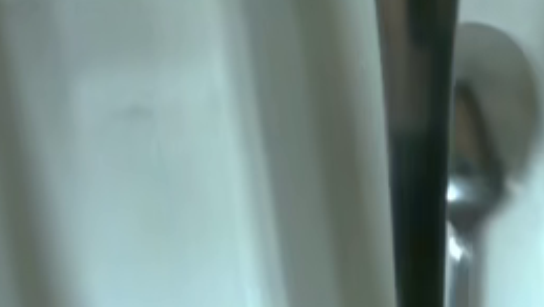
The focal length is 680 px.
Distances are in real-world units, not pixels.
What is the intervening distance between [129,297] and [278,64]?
0.317ft

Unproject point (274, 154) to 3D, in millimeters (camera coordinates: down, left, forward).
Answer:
(0, -1, 195)

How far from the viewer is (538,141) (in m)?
0.21

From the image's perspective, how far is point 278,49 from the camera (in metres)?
0.20

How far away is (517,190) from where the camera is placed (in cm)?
21.6

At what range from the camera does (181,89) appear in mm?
233

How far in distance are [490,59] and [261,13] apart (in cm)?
7.7

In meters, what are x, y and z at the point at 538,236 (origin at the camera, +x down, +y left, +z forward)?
(0.028, -0.089, 0.218)

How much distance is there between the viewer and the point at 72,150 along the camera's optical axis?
0.795ft

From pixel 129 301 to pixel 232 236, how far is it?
0.04 m

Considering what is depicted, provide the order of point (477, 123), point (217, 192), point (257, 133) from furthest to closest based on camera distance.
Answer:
1. point (217, 192)
2. point (477, 123)
3. point (257, 133)

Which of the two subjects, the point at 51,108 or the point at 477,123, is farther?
the point at 51,108

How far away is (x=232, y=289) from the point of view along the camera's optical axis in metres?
0.24

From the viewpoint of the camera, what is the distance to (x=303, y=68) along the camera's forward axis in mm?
216

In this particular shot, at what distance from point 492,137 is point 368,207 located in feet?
0.15

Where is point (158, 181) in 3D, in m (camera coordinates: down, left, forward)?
(0.009, 0.036, 0.240)

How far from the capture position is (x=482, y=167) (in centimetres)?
21.7

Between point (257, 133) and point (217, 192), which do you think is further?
point (217, 192)

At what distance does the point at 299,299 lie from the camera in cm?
20.1

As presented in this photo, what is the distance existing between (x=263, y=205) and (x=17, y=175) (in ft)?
0.31

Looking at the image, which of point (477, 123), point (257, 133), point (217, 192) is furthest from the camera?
point (217, 192)

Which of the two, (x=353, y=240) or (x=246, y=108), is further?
(x=353, y=240)

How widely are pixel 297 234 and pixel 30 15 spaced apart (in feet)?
0.38
